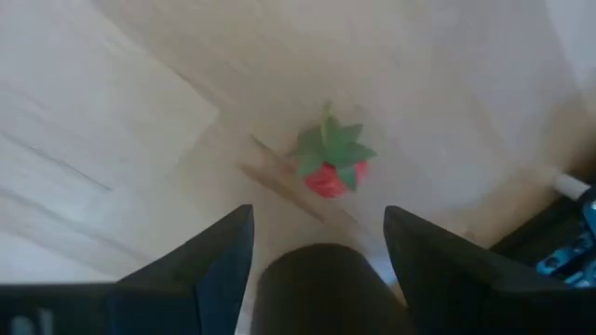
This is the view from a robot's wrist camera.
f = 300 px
Prompt: Distance of the spot at pixel (551, 35) from camera < 20 centimeters? (yes/no)
Response: yes

Prompt: How long would a straight line from the spot at pixel (396, 31) to the spot at pixel (278, 119) be?
Response: Somewhere around 6 centimeters.

Prompt: For this image, determine the depth of the spot at pixel (278, 119).
Response: The camera is 14 centimeters from the spot at pixel (278, 119).

Prompt: Is the camera more than 10 centimeters away from the spot at pixel (475, 192)? (yes/no)
Response: yes

